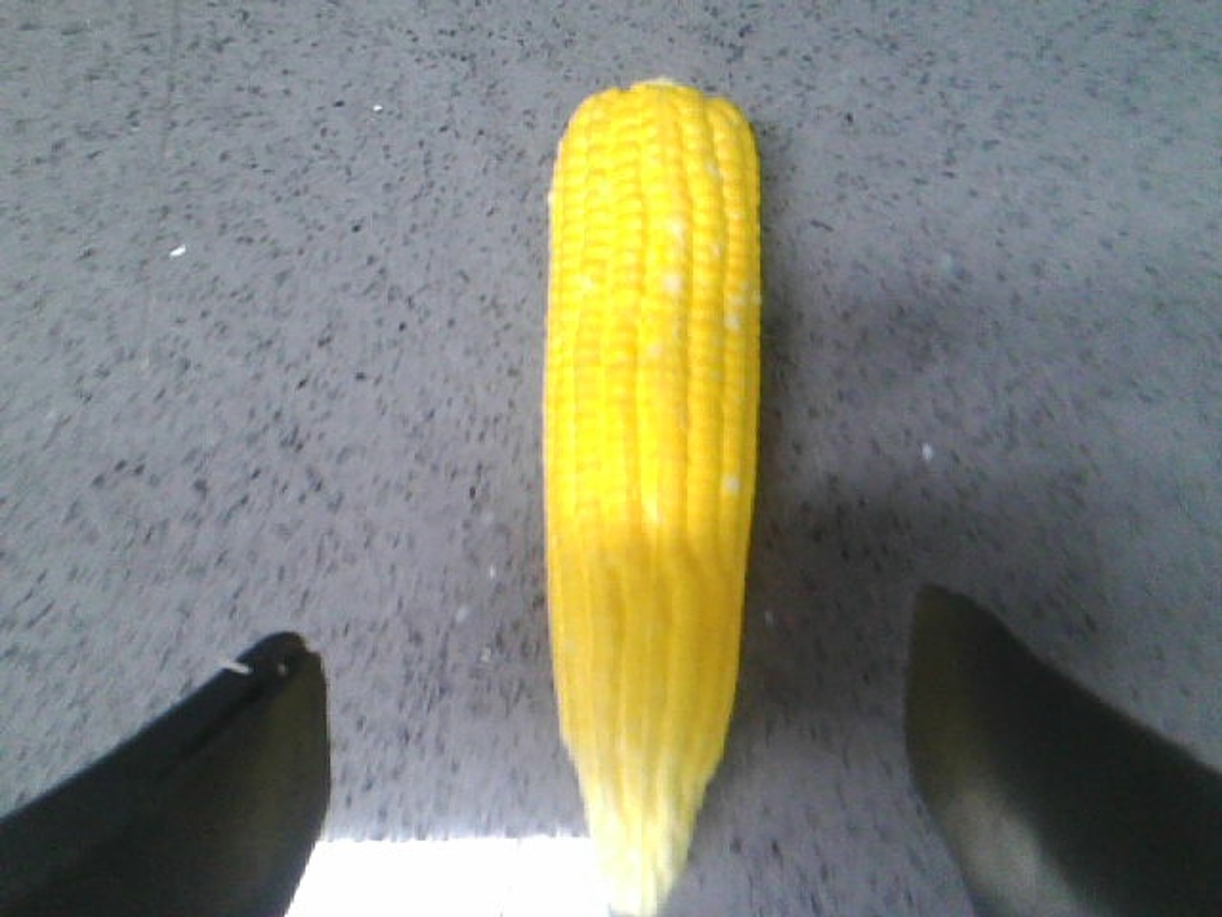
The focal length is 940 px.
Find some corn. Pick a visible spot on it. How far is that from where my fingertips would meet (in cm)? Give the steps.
Where the fingertips would meet: pixel (629, 694), depth: about 11.7 cm
Corn: pixel (652, 386), depth: about 20.3 cm
Ahead = object depth - fingertip depth = 20.3 - 11.7 = 8.6 cm
Right of the fingertips: about 0.7 cm
Down from the fingertips: about -4.3 cm
Straight-line distance = sqrt(ahead^2 + right^2 + down^2) = sqrt(8.6^2 + 0.7^2 + (-4.3)^2) = 9.6 cm
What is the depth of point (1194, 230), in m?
0.253
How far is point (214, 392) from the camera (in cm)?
25.3
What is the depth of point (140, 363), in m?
0.256
